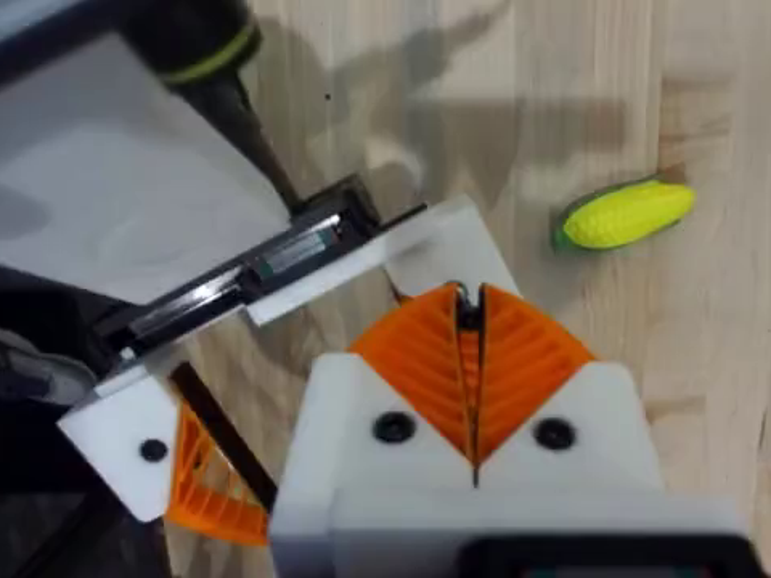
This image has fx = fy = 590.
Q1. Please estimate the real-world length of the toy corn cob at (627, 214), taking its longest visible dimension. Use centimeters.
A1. Approx. 9.1 centimeters.

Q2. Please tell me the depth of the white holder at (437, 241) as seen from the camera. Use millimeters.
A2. Approx. 210 millimeters.

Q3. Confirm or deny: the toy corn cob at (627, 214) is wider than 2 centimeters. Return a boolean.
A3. True

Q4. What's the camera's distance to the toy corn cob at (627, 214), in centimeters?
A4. Approx. 35.9 centimeters.

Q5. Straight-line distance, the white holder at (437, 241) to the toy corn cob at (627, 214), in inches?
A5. Approx. 7.4 inches.

